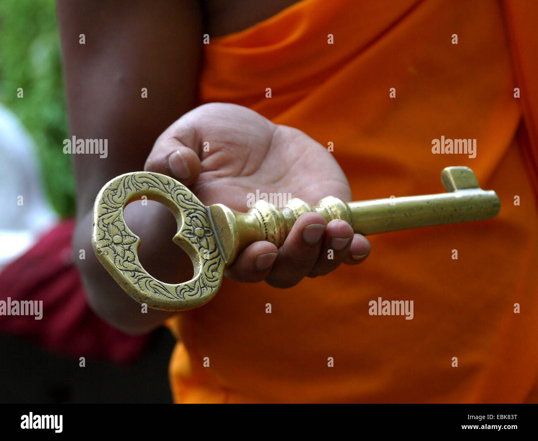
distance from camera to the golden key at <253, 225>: 465 mm
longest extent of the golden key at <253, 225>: 230 mm
